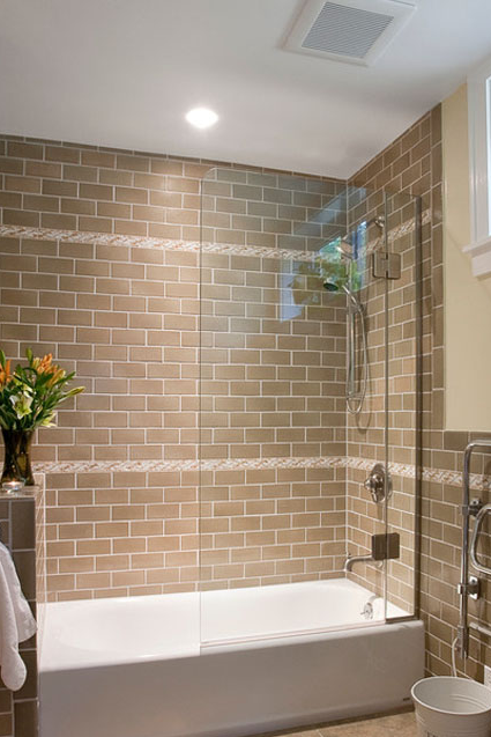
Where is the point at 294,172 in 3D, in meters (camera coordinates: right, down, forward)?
(0.28, -1.11, 3.60)

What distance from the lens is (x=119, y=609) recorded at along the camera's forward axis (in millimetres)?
2986

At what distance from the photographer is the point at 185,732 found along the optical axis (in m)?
2.33

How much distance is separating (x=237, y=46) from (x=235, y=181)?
0.51m

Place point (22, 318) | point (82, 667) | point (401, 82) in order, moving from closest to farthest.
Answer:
point (82, 667)
point (401, 82)
point (22, 318)

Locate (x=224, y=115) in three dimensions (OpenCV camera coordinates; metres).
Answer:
(-0.09, -1.17, 2.98)

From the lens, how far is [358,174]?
355 cm

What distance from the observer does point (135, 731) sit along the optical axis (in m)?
2.28

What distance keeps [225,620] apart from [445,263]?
6.05ft

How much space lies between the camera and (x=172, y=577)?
3.23 m

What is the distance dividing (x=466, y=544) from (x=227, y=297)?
1453mm

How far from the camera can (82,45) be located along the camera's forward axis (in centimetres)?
248

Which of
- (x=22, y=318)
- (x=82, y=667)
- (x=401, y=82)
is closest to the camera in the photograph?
(x=82, y=667)

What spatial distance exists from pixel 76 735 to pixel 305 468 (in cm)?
153

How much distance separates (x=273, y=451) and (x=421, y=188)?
143 centimetres

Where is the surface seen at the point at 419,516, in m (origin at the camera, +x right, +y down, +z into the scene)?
(0.83, 0.71, 2.78)

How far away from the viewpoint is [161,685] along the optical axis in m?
2.31

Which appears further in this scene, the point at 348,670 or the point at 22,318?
the point at 22,318

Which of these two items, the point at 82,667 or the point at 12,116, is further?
the point at 12,116

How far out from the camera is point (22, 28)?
94.0 inches

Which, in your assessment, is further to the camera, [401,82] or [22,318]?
[22,318]

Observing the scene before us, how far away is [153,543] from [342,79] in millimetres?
2408

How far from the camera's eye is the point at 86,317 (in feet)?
10.7
